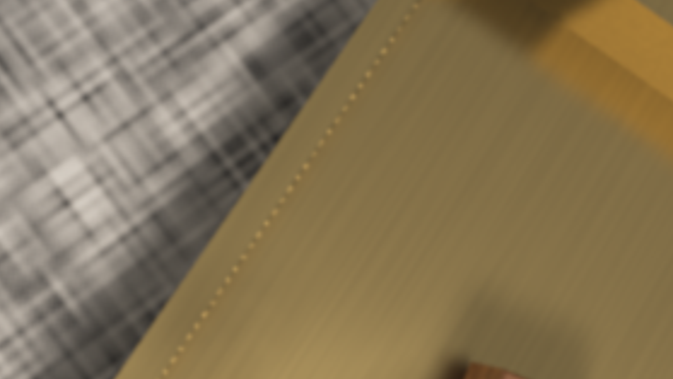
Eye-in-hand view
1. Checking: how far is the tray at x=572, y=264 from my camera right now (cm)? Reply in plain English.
Seen from the camera, the tray at x=572, y=264 lies at a depth of 25.0 centimeters.
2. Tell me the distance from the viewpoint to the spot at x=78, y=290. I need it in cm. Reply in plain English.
The depth of the spot at x=78, y=290 is 24.1 centimeters.
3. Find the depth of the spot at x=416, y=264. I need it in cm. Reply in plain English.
Judging by eye, the spot at x=416, y=264 is 24.6 centimeters from the camera.
